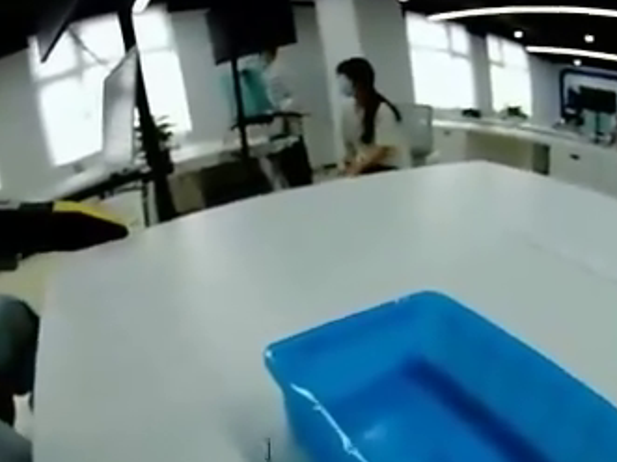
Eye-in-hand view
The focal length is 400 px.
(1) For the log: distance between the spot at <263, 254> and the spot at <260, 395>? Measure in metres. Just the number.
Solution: 0.26
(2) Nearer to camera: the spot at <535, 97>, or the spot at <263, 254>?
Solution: spot at <263, 254>
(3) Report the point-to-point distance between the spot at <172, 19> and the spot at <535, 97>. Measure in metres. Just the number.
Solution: 5.58
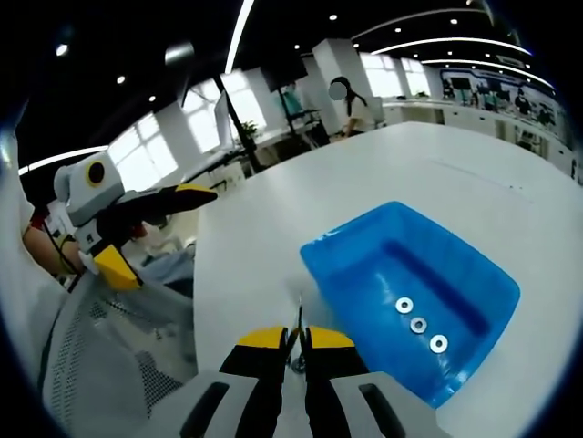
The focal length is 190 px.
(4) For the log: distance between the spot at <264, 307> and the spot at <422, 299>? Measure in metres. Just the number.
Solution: 0.16
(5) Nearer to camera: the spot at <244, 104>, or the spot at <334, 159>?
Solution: spot at <334, 159>
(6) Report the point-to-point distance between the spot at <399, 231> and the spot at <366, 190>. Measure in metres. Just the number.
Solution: 0.16
